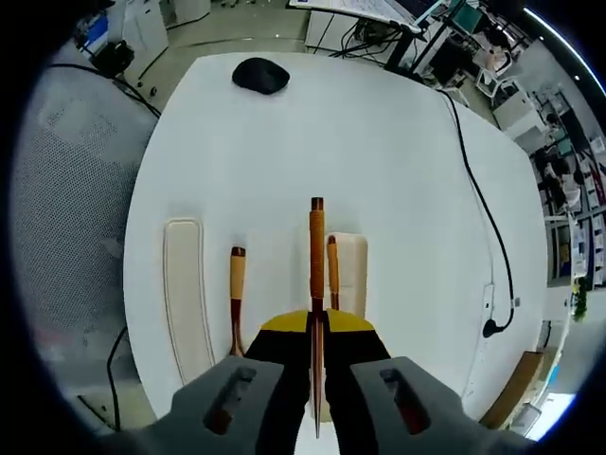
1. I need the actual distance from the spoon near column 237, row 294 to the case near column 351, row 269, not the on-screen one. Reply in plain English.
It's about 12.7 centimeters.
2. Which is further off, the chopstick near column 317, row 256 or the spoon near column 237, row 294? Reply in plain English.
It's the spoon.
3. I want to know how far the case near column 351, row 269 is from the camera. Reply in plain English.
The camera is 21.2 centimeters from the case near column 351, row 269.
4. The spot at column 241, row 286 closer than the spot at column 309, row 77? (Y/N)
Y
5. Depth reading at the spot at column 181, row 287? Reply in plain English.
About 18.5 centimeters.
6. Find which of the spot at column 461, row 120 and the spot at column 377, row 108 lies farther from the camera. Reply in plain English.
The spot at column 461, row 120 is more distant.
